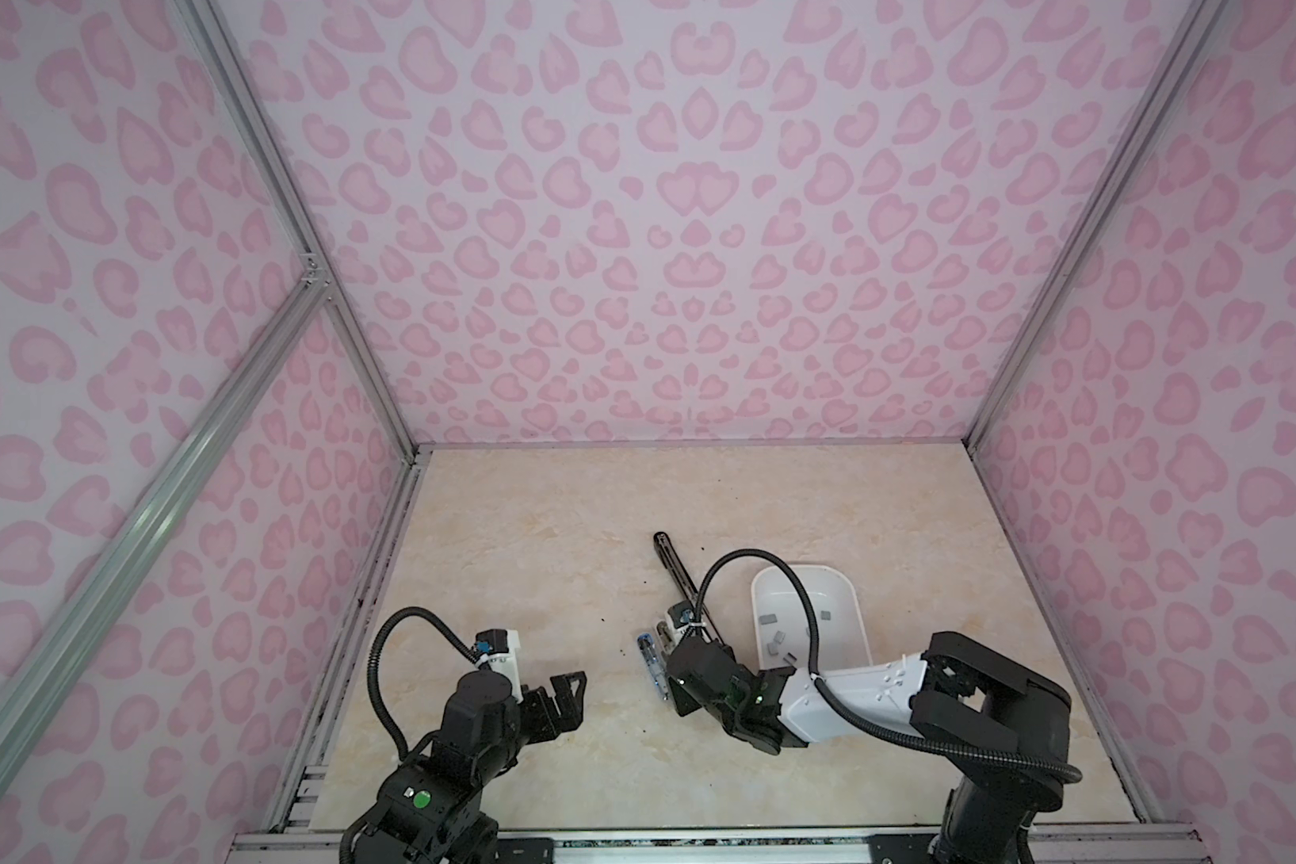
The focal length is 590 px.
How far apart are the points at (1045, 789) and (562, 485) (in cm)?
91.0
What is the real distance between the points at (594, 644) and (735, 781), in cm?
29.2
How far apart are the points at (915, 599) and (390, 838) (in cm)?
82.9
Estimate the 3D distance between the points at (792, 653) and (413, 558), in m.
0.677
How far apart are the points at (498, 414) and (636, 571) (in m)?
0.450
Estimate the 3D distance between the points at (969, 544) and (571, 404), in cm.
79.4
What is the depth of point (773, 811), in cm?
79.9
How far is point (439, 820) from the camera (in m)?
0.550
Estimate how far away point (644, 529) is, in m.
1.097
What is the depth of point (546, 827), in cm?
79.6
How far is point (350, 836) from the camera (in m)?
0.550
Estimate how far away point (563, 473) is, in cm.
119.8
